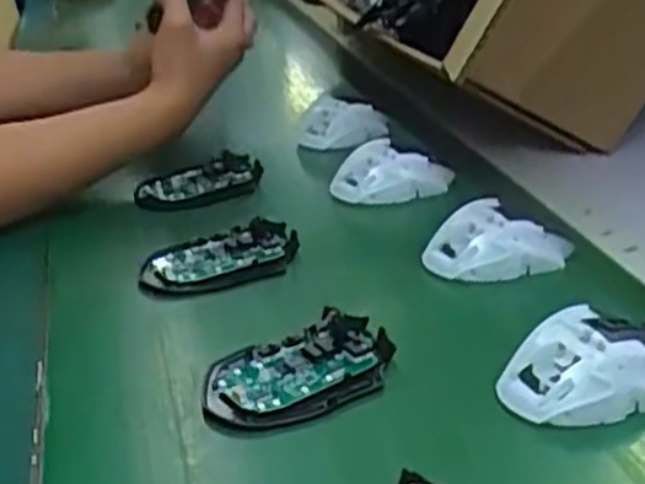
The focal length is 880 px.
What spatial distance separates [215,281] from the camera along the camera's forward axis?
23.83 inches

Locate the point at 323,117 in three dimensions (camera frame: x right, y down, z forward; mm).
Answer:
(1, -127, 895)

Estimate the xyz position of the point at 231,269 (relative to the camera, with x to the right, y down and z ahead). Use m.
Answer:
(-0.064, 0.019, 0.619)

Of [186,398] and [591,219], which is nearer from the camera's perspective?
[186,398]

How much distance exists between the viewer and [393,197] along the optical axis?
0.753m

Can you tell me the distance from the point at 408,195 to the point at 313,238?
126 mm

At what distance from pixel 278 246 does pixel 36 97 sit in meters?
0.490

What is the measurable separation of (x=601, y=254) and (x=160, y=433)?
0.331 m

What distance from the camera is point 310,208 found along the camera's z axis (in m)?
0.718

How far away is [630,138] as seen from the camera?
0.879 m

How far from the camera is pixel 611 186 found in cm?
76.9

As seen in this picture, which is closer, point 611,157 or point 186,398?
point 186,398

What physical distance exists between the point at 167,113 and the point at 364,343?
38.4cm

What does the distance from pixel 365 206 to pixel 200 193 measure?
0.476 feet

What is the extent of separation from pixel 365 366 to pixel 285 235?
6.86 inches

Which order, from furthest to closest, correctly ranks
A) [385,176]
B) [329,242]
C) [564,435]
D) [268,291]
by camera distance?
1. [385,176]
2. [329,242]
3. [268,291]
4. [564,435]

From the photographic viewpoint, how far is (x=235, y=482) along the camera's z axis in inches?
16.82

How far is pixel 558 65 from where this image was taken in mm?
843

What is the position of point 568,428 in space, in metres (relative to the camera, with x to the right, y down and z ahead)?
(0.130, 0.098, 0.468)

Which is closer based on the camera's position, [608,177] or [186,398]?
[186,398]

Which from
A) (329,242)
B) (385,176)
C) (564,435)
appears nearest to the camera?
(564,435)

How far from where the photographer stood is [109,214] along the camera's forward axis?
73.9cm

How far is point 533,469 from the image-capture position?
1.449 ft
